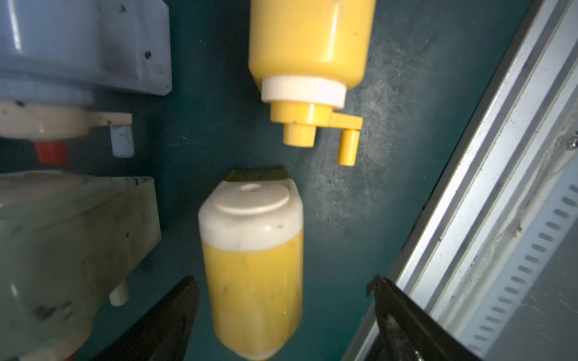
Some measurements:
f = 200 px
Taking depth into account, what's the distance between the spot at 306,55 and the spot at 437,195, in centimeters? around 17.0 cm
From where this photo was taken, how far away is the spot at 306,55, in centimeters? around 6.6 cm
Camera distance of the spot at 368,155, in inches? around 6.2 in
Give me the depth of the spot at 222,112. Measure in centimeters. around 14.4 cm
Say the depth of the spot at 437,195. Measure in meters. around 0.172 m
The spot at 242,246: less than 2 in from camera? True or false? false
